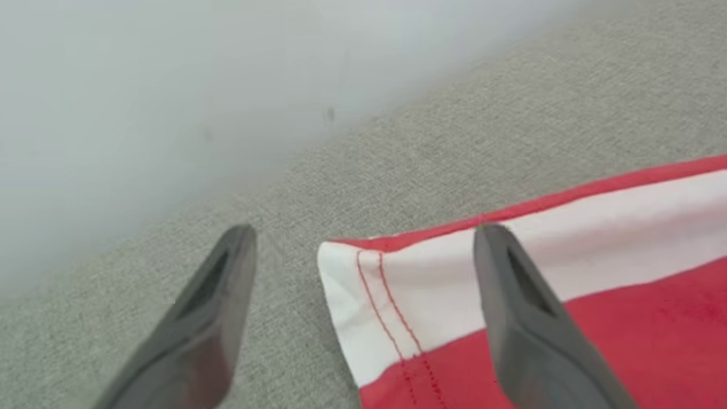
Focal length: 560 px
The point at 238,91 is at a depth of 0.343m.
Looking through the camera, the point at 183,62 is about 0.312m away.
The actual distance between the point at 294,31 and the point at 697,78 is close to 0.226m.
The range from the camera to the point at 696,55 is 0.243m.
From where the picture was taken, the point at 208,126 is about 0.341m away.
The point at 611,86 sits 0.228m from the camera.
